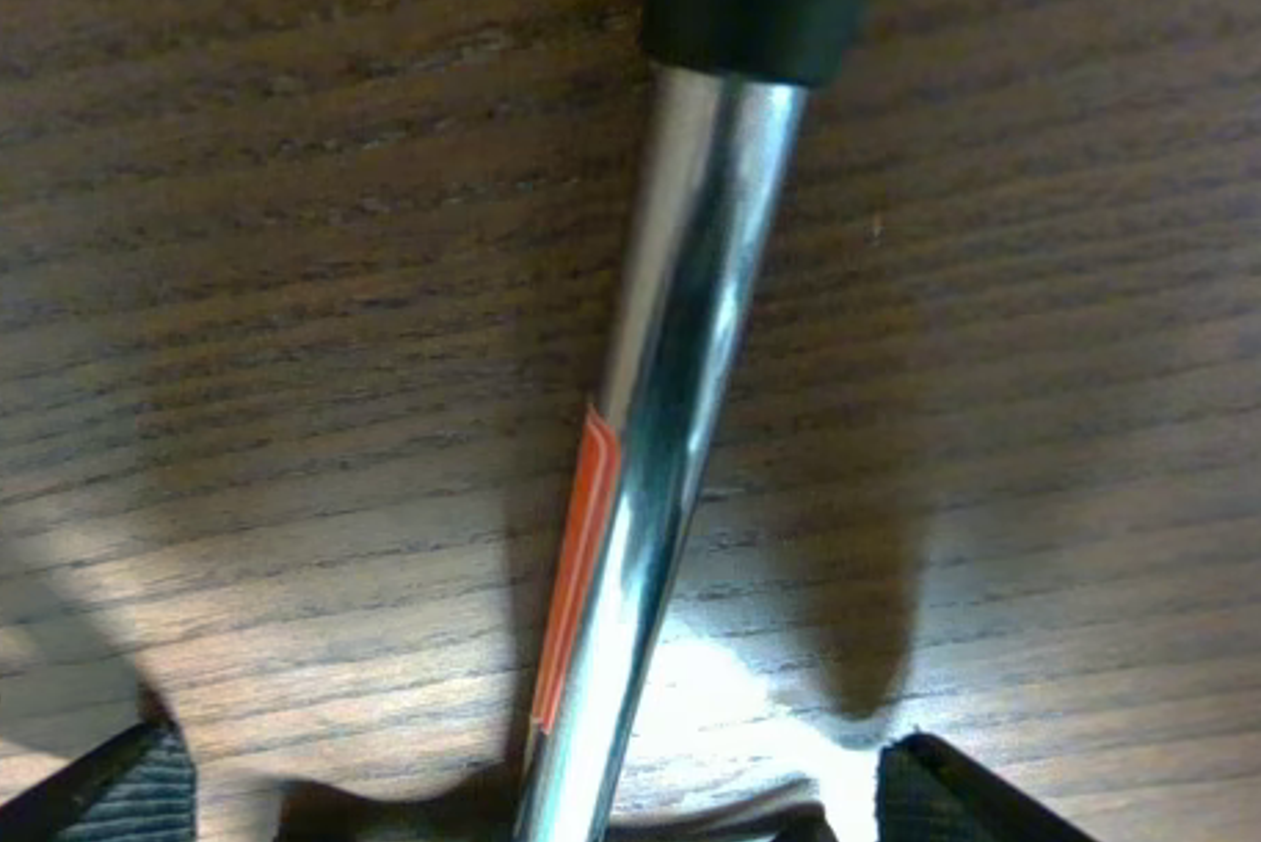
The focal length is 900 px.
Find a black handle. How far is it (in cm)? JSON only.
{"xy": [743, 17], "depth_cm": 5.2}
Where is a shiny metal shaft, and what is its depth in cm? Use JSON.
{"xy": [727, 117], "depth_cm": 5.6}
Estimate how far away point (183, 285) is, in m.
0.068
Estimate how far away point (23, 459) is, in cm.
7.6
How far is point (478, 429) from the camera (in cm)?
7.6
